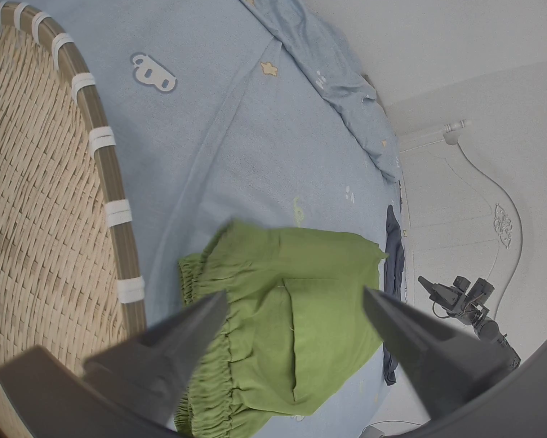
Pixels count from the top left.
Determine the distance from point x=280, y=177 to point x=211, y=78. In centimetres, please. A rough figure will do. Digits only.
15
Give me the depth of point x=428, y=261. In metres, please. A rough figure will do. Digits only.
0.78
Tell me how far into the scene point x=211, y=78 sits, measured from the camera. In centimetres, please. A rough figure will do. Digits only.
17
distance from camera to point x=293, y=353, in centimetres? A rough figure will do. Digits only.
16
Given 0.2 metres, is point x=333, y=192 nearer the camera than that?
No
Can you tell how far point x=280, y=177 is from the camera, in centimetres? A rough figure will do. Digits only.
24
